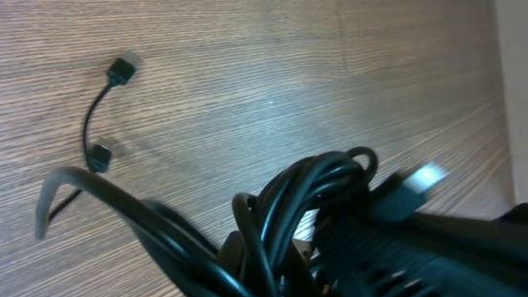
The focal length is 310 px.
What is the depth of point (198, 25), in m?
0.26
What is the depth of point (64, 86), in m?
0.21
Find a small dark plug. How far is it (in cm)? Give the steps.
Position in the image: (122, 70)
Endpoints: (110, 84), (135, 55)
Apparent span = sqrt((135 - 110)^2 + (84 - 55)^2) = 38 px
Actual span ≈ 2.9 cm
Depth = focal length * actual span / apparent span = 310 * 2.9 / 38 = 23.7 cm
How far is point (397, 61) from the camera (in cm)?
42.3
